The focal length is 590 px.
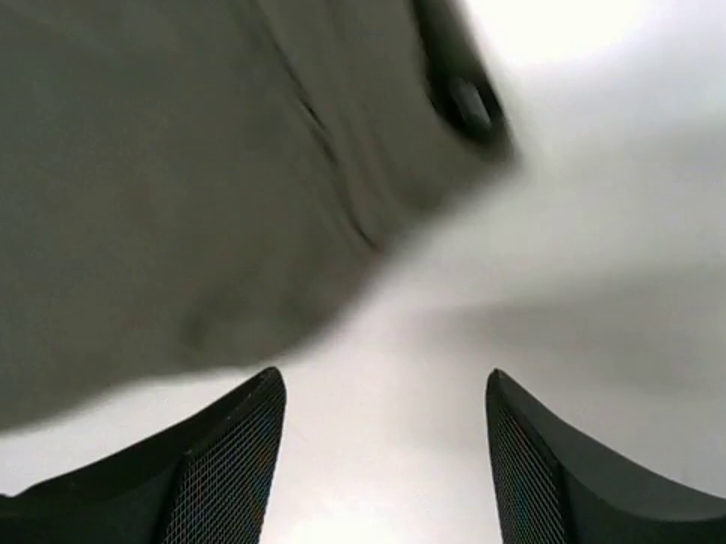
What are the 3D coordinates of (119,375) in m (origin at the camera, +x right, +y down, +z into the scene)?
(-0.125, 0.054, 0.308)

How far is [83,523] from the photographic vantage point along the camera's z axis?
5.8 centimetres

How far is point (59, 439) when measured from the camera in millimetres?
366

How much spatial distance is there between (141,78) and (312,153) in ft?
0.228

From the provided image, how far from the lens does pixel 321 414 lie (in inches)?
10.24

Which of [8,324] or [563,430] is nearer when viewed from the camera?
[563,430]

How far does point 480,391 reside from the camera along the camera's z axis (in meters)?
0.219

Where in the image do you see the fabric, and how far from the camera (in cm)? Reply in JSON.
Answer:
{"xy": [138, 173], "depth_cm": 24.0}

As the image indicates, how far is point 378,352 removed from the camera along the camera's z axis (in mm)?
231

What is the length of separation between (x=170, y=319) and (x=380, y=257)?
11.3cm

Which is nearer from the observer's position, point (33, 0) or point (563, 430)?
point (563, 430)

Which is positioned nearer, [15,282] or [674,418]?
[674,418]

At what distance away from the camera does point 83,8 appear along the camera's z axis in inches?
8.54

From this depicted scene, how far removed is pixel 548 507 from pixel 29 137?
25.6cm

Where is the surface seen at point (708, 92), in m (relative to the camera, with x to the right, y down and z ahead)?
(0.090, -0.047, 0.148)

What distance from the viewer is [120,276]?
271 mm

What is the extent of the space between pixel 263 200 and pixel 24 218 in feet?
0.432

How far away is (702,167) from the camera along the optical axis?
156mm
